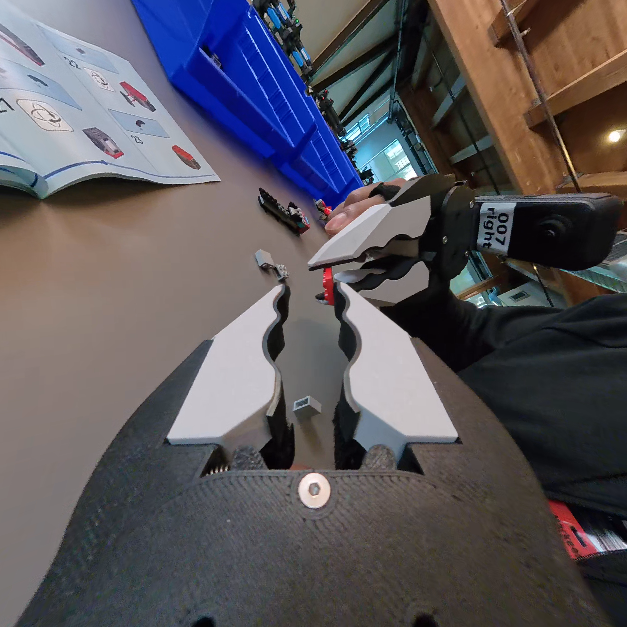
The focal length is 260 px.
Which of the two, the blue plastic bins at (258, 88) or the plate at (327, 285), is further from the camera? The blue plastic bins, I'd say.
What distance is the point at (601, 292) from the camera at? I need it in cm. The camera is 414.1 cm from the point at (601, 292).
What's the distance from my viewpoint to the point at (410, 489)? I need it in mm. It's roughly 50 mm from the lens.
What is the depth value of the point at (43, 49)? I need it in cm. The point at (43, 49) sits about 17.0 cm away.
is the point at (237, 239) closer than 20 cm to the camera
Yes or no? No
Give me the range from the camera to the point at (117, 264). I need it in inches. I'd say 5.8 in.
